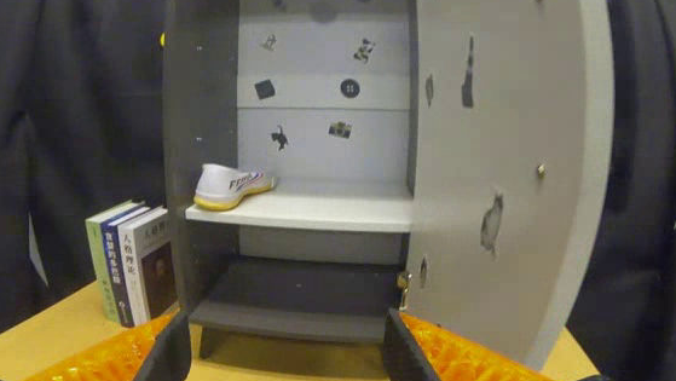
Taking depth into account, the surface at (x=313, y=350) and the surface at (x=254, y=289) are 15 cm apart.
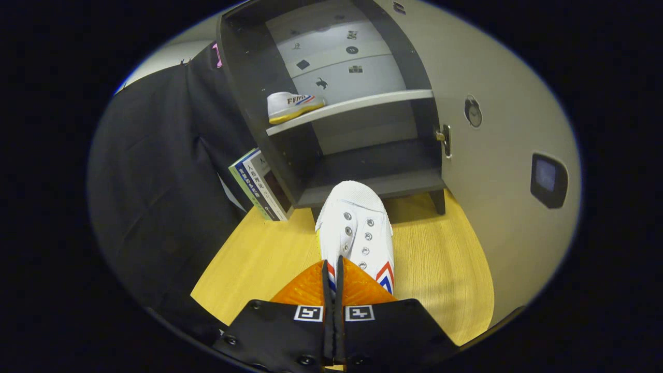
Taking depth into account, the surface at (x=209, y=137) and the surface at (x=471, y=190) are 97 cm apart.
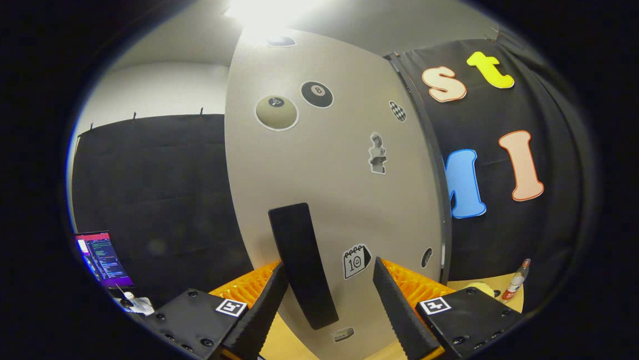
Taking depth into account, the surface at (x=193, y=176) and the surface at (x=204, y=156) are 16 cm apart.
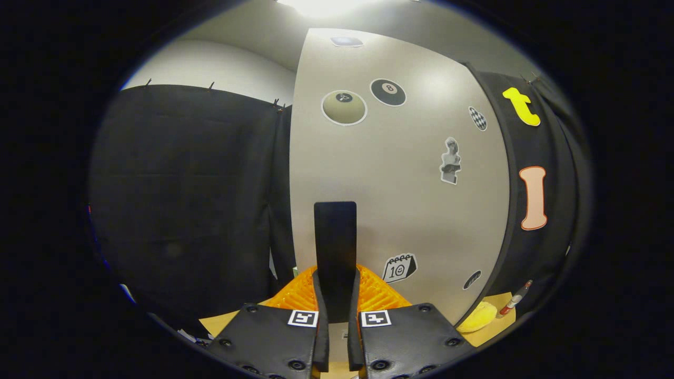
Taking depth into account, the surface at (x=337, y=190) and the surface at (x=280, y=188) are 89 cm apart.
